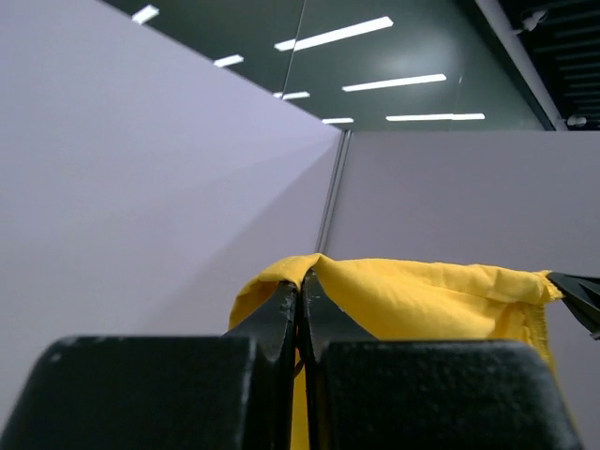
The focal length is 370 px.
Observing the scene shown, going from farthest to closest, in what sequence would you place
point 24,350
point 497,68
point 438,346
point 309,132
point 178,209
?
point 497,68
point 309,132
point 178,209
point 24,350
point 438,346

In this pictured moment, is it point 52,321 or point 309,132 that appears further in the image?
point 309,132

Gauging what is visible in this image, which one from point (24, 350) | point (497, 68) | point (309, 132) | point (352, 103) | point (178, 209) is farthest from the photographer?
point (497, 68)

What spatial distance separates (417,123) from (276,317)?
354.2 cm

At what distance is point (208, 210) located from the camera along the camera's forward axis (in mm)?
958

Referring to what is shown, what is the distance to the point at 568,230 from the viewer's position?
0.82m

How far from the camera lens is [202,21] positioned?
2.04 m

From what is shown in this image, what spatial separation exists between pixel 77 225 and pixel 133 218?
0.372ft

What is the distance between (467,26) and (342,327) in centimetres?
417.9

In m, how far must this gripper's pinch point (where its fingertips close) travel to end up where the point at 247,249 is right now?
0.93

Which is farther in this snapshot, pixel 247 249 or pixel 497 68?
pixel 497 68

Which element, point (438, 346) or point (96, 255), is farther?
point (96, 255)

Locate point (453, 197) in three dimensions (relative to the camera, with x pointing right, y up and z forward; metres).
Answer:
(0.431, 0.078, 1.019)

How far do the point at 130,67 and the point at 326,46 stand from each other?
2.06m

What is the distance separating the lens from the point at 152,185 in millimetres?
846

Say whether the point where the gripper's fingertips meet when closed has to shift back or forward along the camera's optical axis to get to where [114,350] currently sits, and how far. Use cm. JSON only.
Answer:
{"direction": "back", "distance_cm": 11.5}

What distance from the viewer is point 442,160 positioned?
1.06m

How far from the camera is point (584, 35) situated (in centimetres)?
314.3

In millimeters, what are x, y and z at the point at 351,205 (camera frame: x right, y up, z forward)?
(175, 66, 1251)

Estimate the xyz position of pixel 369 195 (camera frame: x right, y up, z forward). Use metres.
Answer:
(0.231, 0.098, 1.208)

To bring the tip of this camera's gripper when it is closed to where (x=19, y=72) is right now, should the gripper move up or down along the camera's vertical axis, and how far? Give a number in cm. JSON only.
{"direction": "up", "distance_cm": 29.0}

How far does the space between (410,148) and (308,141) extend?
1.053 ft

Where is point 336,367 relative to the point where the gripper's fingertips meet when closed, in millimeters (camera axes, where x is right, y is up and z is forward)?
(5, 3, -113)

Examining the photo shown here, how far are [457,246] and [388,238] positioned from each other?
0.21m

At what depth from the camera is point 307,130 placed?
1.16 m

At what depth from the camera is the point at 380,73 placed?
294.0 centimetres

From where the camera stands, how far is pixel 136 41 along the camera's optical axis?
2.533 ft
